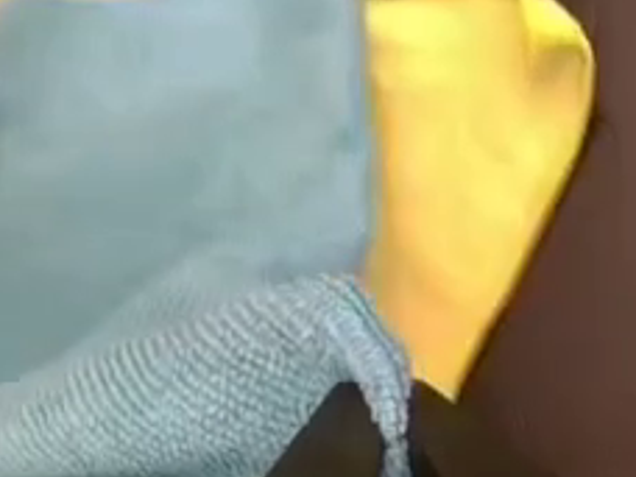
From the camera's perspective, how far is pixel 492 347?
0.773 feet

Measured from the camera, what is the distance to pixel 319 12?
259mm

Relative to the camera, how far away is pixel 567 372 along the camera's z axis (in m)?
0.225

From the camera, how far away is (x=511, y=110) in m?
0.253

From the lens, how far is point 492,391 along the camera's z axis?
231mm

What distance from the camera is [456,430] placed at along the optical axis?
0.090 metres

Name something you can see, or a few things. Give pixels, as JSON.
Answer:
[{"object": "turquoise towel", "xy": [358, 355]}]

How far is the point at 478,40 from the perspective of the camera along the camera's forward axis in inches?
10.41

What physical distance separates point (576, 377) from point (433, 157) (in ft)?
0.237

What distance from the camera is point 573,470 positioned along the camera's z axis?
0.706 ft

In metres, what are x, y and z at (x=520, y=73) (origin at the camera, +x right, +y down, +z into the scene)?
(0.056, -0.046, 0.256)

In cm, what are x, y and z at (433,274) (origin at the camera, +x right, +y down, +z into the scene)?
(3.1, 1.0, 24.3)
